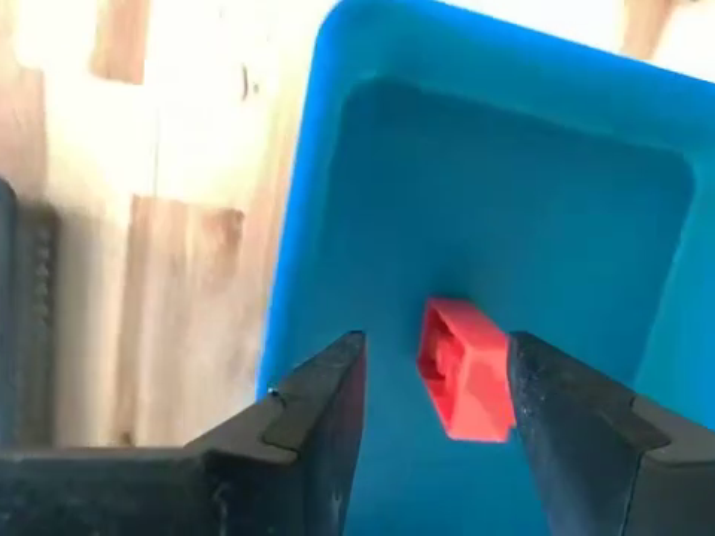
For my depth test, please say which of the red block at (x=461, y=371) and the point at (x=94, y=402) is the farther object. point at (x=94, y=402)
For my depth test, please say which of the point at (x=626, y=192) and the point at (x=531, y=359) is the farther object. point at (x=626, y=192)
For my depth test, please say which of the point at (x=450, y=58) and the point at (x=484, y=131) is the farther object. point at (x=484, y=131)
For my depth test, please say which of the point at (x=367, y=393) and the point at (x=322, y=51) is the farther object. point at (x=367, y=393)
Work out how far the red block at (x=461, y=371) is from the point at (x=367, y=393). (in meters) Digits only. 0.085
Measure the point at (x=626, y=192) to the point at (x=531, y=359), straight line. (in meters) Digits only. 0.158
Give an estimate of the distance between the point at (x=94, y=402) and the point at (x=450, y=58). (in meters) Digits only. 0.201
